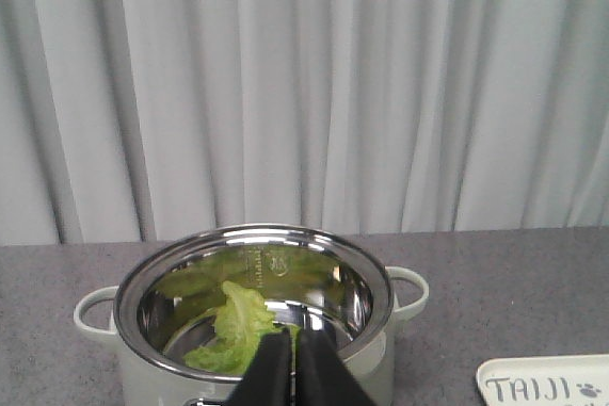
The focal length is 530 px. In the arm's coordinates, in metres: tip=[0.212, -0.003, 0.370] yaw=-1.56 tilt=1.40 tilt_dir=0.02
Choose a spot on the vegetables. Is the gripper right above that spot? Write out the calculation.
Vegetables: at (234, 324)
Going straight down, the gripper lands: below the picture
Error right in the picture ≈ -0.051 m
Error up in the picture ≈ 0.300 m
Picture right, in the arm's axes = (cos(yaw), sin(yaw)) = (cos(-1.56), sin(-1.56)) = (0.011, -1.000)
Picture up, in the arm's axes = (-sin(yaw), cos(yaw)) = (1.000, 0.011)
Move = error right × picture right + error up × picture up = -0.051 × (0.011, -1.000) + 0.300 × (1.000, 0.011) = (0.299, 0.054) m
Target = tip + move = (0.212, -0.003) + (0.299, 0.054) = (0.511, 0.051) m
Distance to move = √(0.299² + 0.054²) = 0.304 m
Lined up (within 0.02 m)? 0.304 ≥ 0.02, so no
